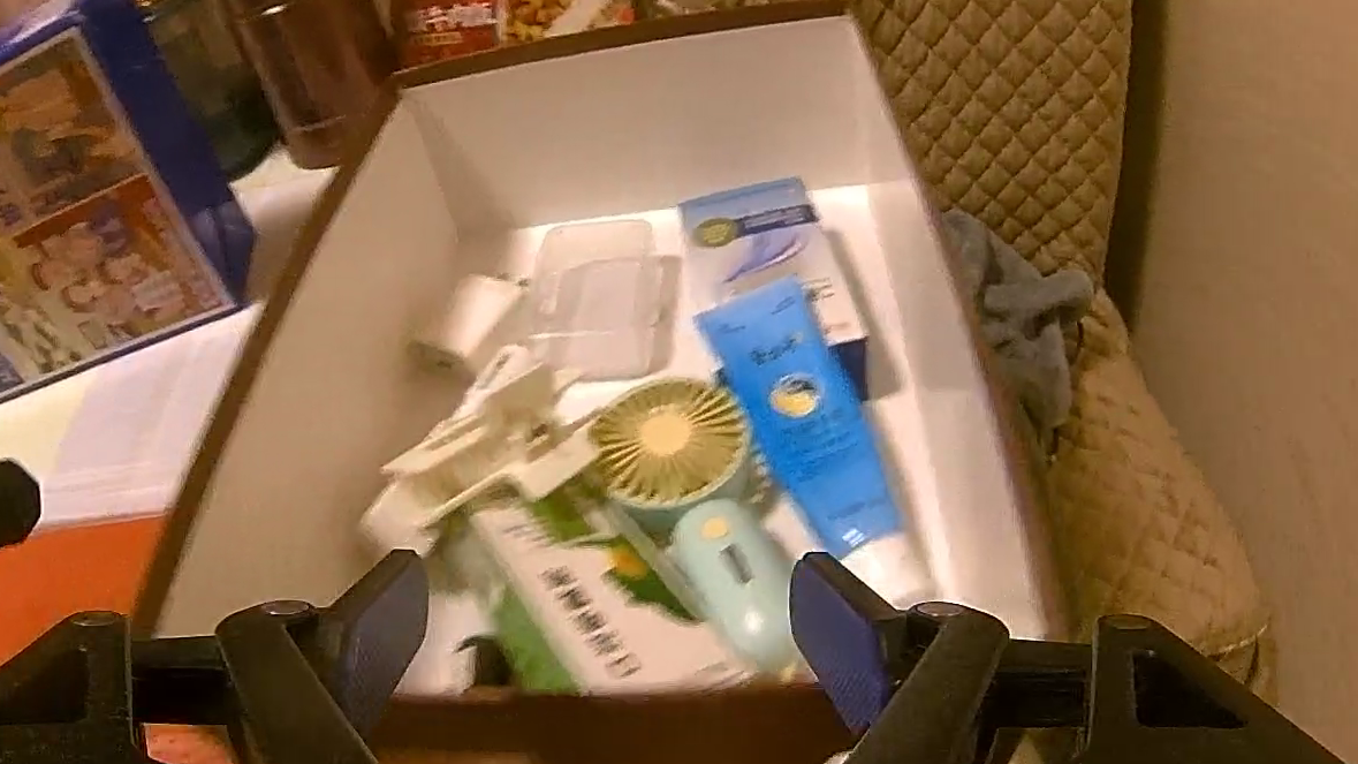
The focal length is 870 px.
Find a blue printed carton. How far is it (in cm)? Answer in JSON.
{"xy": [25, 222], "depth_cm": 43.6}
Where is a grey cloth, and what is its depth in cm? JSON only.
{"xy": [1024, 310], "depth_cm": 66.9}
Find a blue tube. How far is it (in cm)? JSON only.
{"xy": [813, 436], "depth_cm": 31.2}
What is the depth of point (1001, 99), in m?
0.67
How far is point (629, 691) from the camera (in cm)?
17.4
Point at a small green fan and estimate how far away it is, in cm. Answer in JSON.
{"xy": [672, 440], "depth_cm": 32.7}
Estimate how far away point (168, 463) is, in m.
0.44
